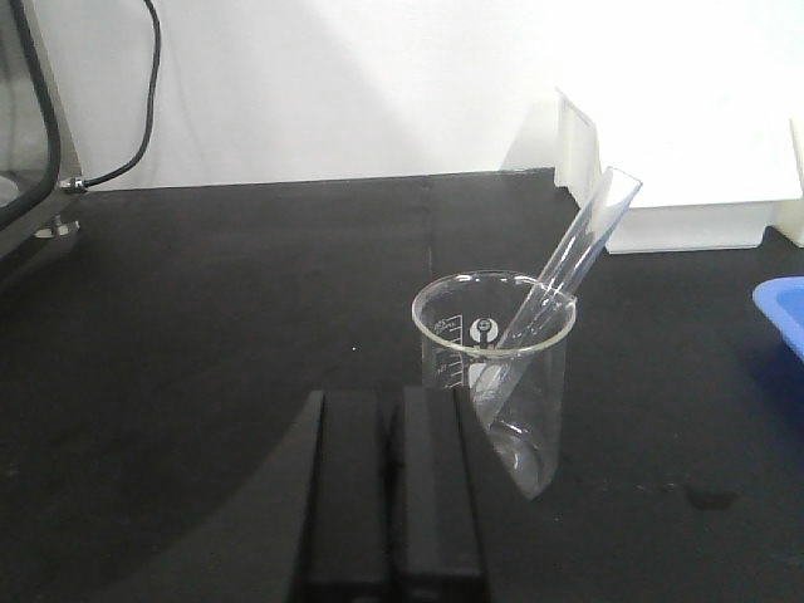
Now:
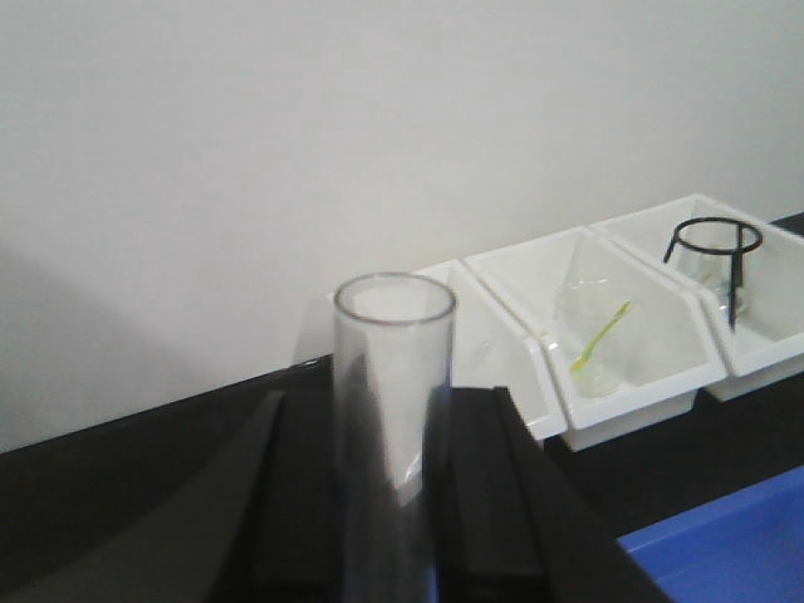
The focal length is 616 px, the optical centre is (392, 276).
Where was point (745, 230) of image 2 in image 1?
out of view
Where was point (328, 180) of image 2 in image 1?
out of view
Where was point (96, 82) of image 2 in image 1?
out of view
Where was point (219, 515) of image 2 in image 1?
on the gripper
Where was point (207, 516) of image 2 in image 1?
on the gripper
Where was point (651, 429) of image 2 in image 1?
out of view
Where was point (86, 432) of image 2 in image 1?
[314, 180]
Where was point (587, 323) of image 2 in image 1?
out of view
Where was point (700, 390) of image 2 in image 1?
out of view
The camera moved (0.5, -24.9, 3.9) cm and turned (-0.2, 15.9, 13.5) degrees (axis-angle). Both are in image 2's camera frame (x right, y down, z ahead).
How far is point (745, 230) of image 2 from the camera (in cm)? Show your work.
Match in image 1: out of view, so can't triangulate
Depth by eye ≈ 63.9 cm
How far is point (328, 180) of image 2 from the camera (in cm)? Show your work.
Match in image 1: out of view, so can't triangulate
Depth by eye ≈ 66.4 cm
